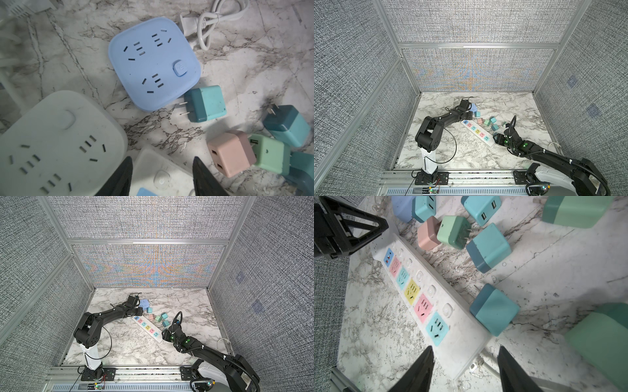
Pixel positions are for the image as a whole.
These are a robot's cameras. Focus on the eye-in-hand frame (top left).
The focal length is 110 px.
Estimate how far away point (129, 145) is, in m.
0.14
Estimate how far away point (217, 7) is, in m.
0.20
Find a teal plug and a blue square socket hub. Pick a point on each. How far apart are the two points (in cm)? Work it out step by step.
Teal plug: pixel (205, 103), depth ~ 13.9 cm
Blue square socket hub: pixel (153, 62), depth ~ 13.1 cm
Difference in the image plane ~ 8.0 cm
Depth difference = 13.9 - 13.1 = 0.8 cm
Distance = sqrt(difference in the image plane**2 + depth difference**2) = sqrt(8.0**2 + 0.8**2) = 8.0 cm
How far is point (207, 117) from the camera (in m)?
0.14
